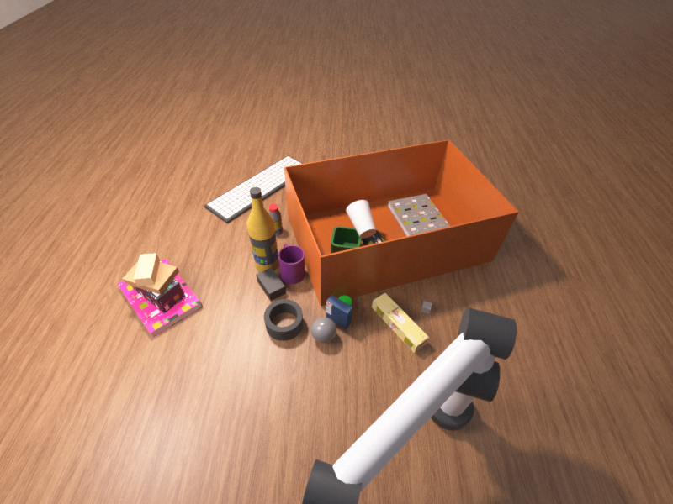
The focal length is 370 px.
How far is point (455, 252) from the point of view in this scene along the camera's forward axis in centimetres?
112.7

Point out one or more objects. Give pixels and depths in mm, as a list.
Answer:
- cup [362,218]: 1172 mm
- box [146,270]: 987 mm
- mug [294,270]: 1104 mm

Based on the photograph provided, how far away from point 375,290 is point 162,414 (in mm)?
646

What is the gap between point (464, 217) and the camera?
1.334 metres

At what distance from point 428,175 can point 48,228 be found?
1.360 metres

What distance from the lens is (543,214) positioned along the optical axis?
140.9cm

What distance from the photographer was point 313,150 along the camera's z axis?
1.644 meters

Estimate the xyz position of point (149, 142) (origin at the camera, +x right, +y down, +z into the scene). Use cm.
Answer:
(-82.6, -48.4, 164.6)

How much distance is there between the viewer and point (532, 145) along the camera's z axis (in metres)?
1.730

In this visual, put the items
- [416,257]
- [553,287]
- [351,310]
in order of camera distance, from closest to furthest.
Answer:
1. [351,310]
2. [416,257]
3. [553,287]

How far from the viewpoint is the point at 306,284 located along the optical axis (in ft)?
3.784

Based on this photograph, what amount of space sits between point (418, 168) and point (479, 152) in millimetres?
474

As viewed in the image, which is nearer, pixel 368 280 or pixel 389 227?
pixel 368 280

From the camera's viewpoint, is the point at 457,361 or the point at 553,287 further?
the point at 553,287

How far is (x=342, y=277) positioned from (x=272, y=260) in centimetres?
24.6

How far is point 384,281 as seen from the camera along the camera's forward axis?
111.8 centimetres

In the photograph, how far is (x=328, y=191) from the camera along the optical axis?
4.325ft

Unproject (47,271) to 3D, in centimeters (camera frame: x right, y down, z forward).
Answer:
(-89.3, 6.1, 115.3)
